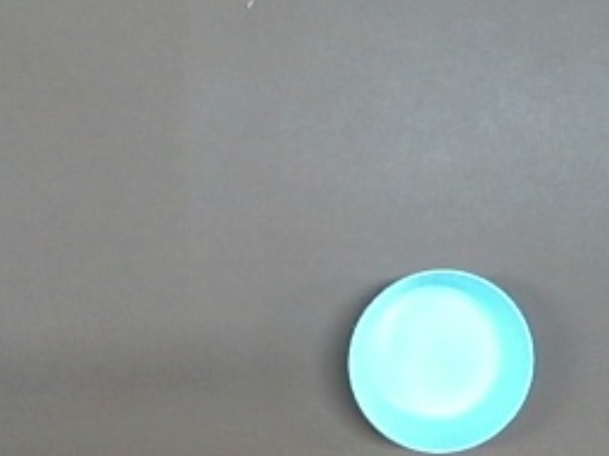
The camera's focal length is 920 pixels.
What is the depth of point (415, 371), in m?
0.628
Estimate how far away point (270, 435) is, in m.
0.643
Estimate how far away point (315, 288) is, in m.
0.627
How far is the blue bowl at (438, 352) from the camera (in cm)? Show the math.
Physical size ≈ 12.1 cm
Opposite edges: (348, 362), (534, 362)
Size in the image = 534 - 348 = 186 px
Distance from the camera = focal length * physical size / size in the image = 920 * 12.1 / 186 = 59.8 cm
